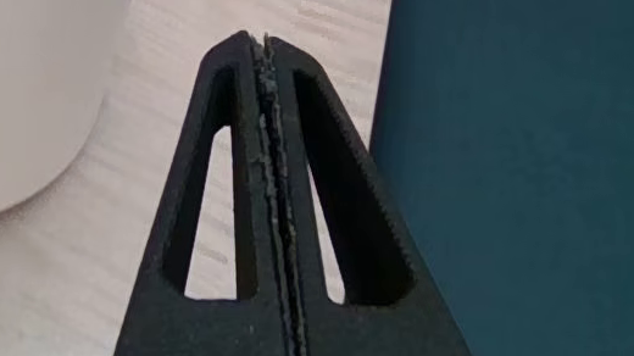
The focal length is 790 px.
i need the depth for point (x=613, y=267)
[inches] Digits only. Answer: 36.1
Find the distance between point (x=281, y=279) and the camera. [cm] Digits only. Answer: 8.7
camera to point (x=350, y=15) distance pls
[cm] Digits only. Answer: 58.4
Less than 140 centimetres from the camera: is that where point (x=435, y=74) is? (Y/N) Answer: Y
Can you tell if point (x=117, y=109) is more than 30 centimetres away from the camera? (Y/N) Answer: Y
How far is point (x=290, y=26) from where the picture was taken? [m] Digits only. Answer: 0.554
